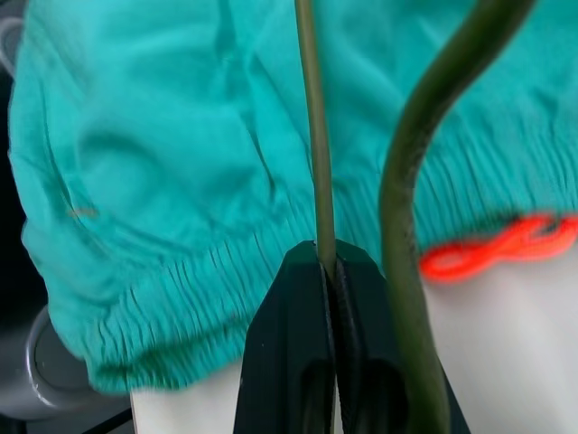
Seen from the camera, the spot at column 38, row 70 lies at a depth of 0.136m.
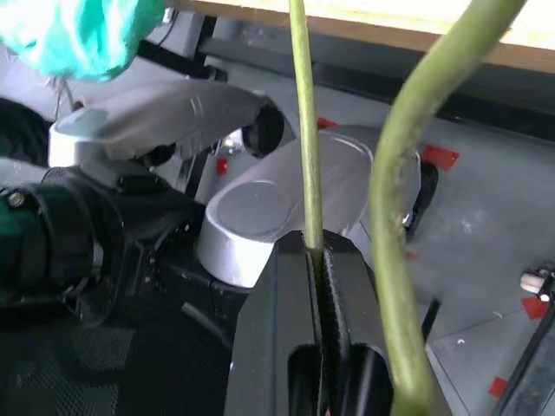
Seen from the camera, the spot at column 342, row 391 lies at a depth of 0.063m.
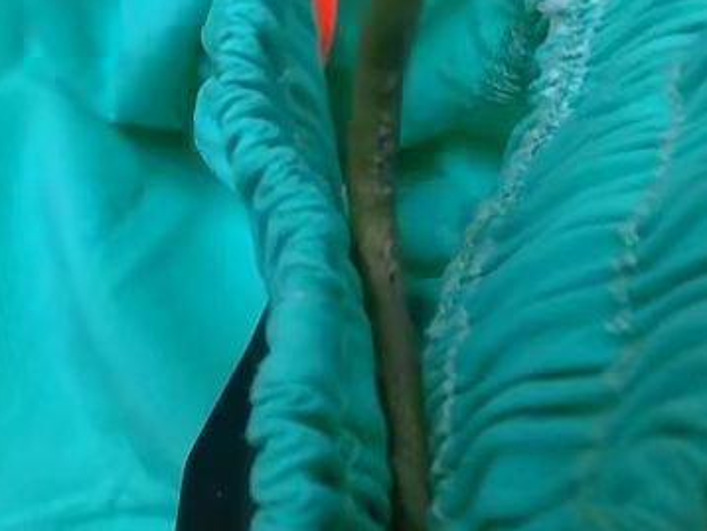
Seen from the camera, the spot at column 14, row 486 lies at a depth of 0.111m.
